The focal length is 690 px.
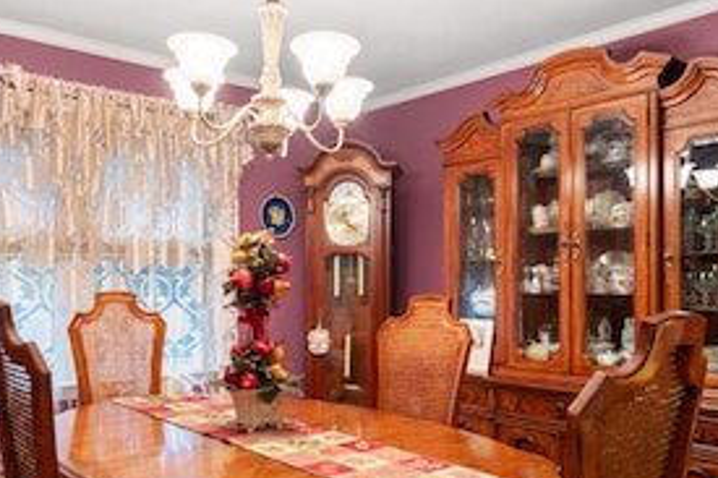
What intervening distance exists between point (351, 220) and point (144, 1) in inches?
64.5

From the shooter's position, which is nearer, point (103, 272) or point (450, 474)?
point (450, 474)

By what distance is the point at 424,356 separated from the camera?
8.17 ft

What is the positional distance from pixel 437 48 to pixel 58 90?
188 cm

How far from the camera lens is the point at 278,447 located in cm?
177

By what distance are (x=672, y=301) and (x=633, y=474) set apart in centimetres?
187

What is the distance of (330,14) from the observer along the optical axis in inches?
126

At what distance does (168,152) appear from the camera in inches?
144

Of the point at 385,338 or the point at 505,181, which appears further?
the point at 505,181

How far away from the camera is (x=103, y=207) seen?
11.2ft

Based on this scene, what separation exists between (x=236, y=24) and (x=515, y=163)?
1447mm

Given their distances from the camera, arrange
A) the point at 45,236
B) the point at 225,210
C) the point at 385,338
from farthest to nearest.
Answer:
1. the point at 225,210
2. the point at 45,236
3. the point at 385,338

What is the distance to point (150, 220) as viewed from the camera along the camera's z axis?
11.7 feet

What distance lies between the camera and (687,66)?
285cm

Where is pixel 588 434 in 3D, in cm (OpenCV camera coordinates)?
(30, 27, 92)

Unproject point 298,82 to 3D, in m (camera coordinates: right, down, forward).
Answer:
(-0.37, -0.89, 4.15)

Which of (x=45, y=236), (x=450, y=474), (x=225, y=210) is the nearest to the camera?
(x=450, y=474)

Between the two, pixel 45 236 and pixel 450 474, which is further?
pixel 45 236

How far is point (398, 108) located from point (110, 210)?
1928mm

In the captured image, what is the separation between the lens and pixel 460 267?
3538 millimetres

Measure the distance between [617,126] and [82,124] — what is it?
7.97 ft

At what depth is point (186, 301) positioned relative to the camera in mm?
3701

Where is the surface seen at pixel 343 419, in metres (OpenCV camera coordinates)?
(-0.06, 0.59, 2.16)
